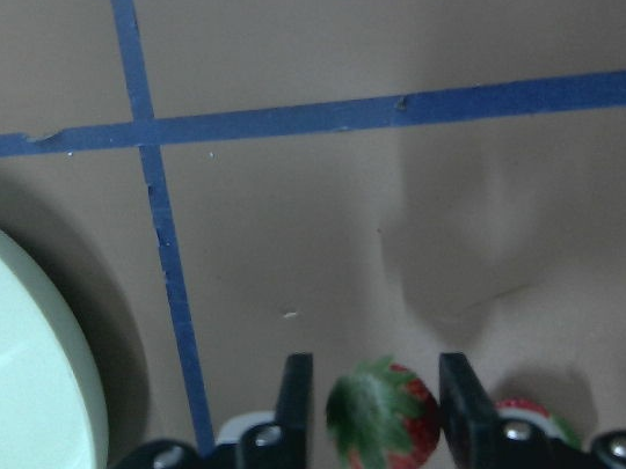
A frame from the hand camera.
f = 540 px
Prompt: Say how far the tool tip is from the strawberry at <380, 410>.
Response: 20 millimetres

